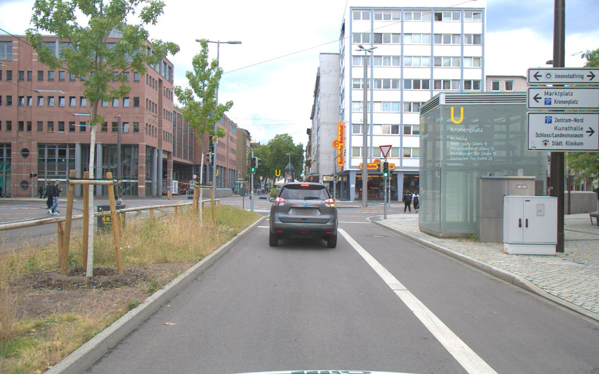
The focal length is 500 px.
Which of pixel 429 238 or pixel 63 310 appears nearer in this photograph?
pixel 63 310

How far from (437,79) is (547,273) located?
59262 millimetres

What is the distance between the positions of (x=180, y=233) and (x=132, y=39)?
17.6 ft

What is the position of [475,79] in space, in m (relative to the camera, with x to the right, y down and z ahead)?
(22.09, -12.91, 65.14)

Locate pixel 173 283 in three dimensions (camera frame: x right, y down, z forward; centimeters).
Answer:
(-194, 140, 747)

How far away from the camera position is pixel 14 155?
66.1 meters

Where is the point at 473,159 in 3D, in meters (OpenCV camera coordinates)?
(5.30, -0.75, 15.79)

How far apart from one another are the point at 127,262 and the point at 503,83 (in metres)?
65.4

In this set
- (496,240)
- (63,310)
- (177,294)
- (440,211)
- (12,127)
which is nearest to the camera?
(63,310)

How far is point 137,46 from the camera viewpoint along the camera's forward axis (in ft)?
25.0

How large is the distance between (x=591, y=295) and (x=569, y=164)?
15.4 m

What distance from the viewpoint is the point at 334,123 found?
7938 cm

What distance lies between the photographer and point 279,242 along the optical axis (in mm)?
13243

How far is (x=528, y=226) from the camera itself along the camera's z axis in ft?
39.4

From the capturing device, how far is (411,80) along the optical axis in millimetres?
65221

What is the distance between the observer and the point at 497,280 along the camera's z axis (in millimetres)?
8967

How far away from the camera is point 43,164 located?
66.4m

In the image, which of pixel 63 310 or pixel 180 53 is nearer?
pixel 63 310

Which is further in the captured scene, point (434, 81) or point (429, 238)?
point (434, 81)

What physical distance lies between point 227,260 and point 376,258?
3.43 metres

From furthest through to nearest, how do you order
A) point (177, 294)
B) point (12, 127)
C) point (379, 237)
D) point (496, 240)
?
1. point (12, 127)
2. point (379, 237)
3. point (496, 240)
4. point (177, 294)

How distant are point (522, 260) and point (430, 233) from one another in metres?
6.49

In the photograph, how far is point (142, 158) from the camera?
66.2m
